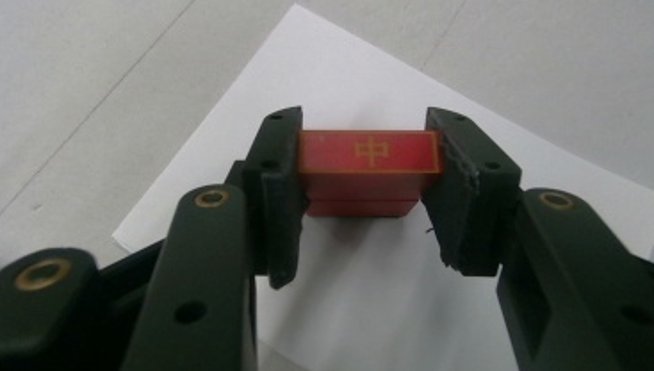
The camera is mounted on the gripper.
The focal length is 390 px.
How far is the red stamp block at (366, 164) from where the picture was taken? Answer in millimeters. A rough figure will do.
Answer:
Relative to the camera, the red stamp block at (366, 164) sits at a depth of 95 mm.
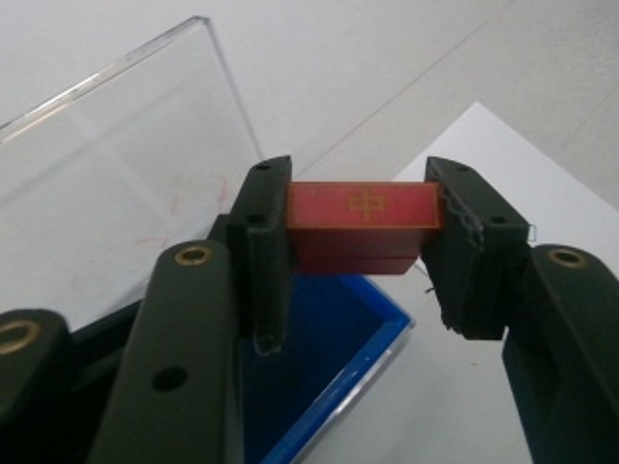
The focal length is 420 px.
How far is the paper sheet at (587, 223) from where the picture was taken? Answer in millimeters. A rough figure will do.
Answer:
Relative to the camera, the paper sheet at (587, 223) sits at a depth of 218 mm.
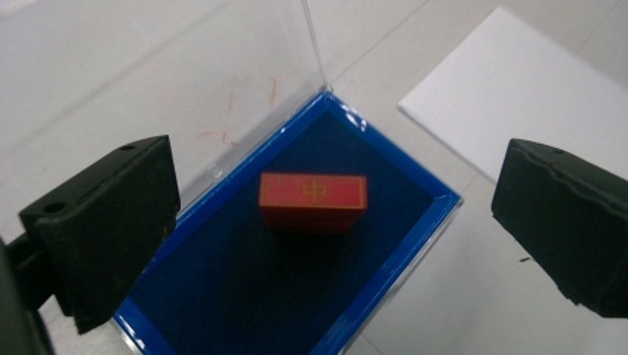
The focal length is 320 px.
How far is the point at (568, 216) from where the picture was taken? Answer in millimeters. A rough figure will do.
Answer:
Relative to the camera, the point at (568, 216) sits at a depth of 67 mm.
